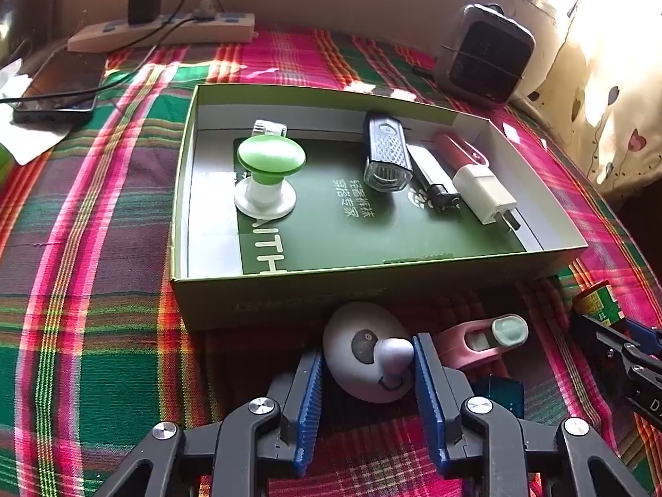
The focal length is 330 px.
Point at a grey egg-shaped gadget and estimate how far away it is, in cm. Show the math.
Position in the image: (362, 349)
Endpoints: (323, 349), (413, 355)
Size in pixels = sqrt((413 - 323)^2 + (355 - 349)^2) = 90 px
Actual size ≈ 3.2 cm
Distance = focal length * actual size / size in pixels = 330 * 3.2 / 90 = 11.7 cm
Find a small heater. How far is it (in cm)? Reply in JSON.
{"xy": [490, 51], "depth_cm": 33.4}
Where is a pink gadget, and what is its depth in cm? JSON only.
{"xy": [484, 341], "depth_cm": 13.9}
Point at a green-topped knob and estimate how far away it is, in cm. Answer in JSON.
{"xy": [269, 174], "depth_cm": 13.9}
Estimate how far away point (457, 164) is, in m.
0.25
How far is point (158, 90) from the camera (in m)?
0.21
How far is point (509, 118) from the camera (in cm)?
42.5
